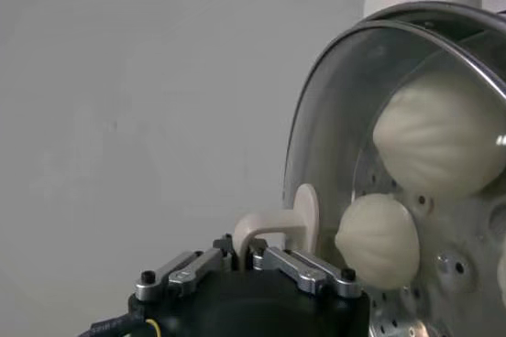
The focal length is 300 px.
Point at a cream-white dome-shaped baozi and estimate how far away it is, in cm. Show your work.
Pixel: (378, 244)
Opposite edges: (377, 194), (377, 288)
Size in the image = 288 - 194 = 94 px
True size ≈ 7.6 cm
Distance from the camera = focal length · true size / size in the image = 300 · 7.6 / 94 = 24.3 cm
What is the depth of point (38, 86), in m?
0.489
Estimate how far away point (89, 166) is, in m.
0.497
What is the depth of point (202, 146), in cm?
50.8
